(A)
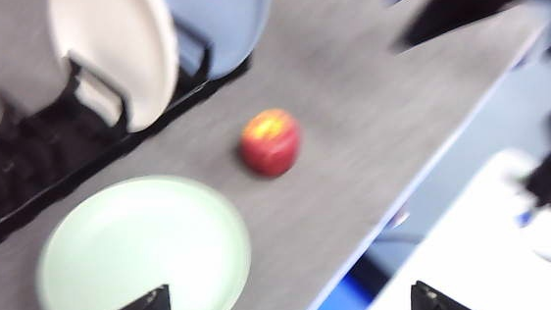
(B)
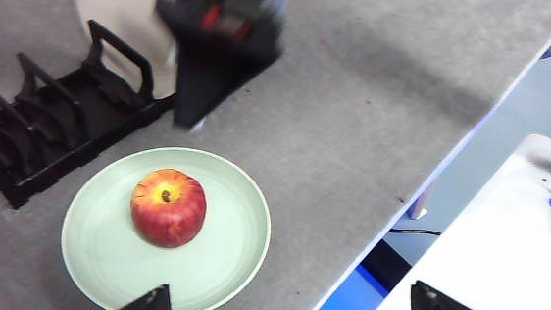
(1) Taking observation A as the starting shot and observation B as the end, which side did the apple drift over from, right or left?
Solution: Right.
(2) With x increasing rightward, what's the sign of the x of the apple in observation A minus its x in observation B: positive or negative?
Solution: Positive.
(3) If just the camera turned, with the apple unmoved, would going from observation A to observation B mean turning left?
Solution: No.
